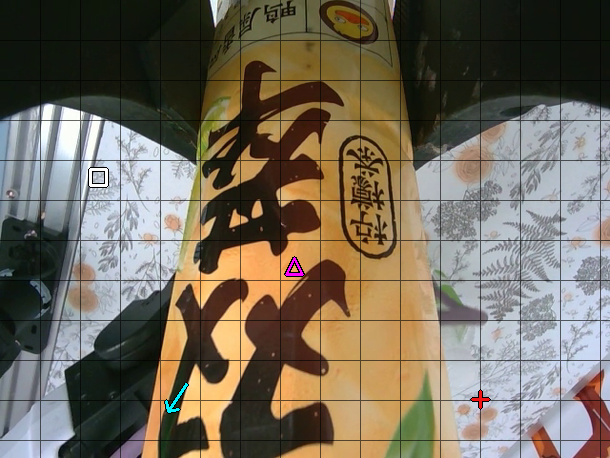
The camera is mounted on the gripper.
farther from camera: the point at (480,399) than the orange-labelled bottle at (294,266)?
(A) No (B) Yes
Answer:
B
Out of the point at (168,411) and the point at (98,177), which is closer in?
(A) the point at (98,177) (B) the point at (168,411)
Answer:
B
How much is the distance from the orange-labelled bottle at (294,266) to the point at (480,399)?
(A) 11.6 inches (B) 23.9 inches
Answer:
B
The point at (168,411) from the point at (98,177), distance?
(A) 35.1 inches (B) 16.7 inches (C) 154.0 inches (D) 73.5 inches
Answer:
B
